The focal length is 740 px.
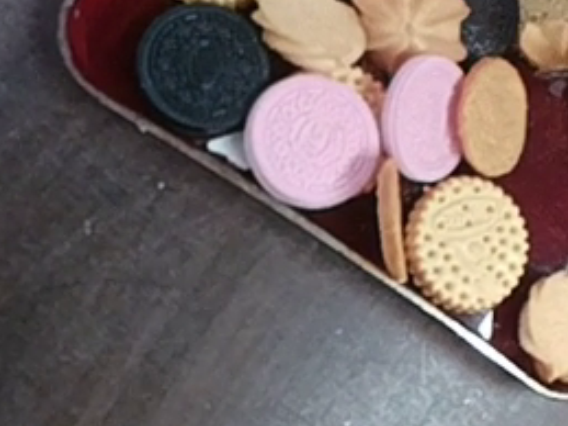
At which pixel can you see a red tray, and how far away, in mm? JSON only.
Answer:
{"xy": [115, 1], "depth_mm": 248}

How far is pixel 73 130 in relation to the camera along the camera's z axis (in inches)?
9.75

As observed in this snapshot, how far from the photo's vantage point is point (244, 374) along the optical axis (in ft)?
0.821

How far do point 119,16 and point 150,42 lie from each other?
0.020 meters

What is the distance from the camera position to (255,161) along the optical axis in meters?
0.239

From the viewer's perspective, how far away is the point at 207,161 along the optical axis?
0.235 metres

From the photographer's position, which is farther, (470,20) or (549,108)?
(549,108)

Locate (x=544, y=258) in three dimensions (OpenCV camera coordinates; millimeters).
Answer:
(102, 15, 278)

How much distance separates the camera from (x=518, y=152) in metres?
0.273

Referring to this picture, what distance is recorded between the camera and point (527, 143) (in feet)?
0.931

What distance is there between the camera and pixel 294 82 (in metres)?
0.244

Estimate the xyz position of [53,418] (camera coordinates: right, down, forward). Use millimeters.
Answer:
(-77, 69, 233)

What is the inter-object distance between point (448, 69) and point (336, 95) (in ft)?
0.146

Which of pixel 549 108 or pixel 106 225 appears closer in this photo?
pixel 106 225

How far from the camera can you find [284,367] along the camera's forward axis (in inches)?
9.99

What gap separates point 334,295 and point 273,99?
0.236 feet

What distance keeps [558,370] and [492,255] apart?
48 mm

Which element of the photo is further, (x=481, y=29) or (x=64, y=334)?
(x=481, y=29)
